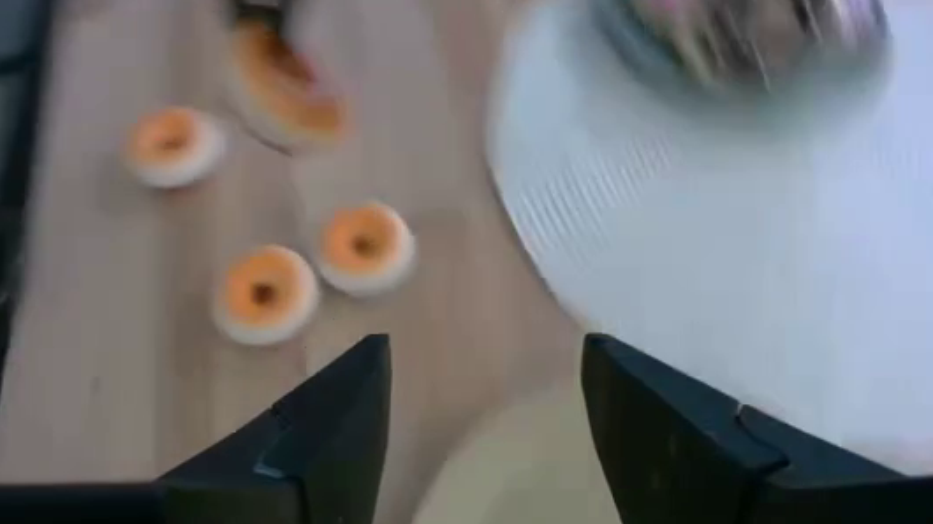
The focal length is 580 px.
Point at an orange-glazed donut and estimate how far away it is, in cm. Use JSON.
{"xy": [264, 303], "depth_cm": 26.6}
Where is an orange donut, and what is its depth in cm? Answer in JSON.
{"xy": [293, 111], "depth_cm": 16.3}
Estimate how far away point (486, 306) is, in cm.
28.4
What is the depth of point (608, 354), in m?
0.095
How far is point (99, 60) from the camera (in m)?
0.345
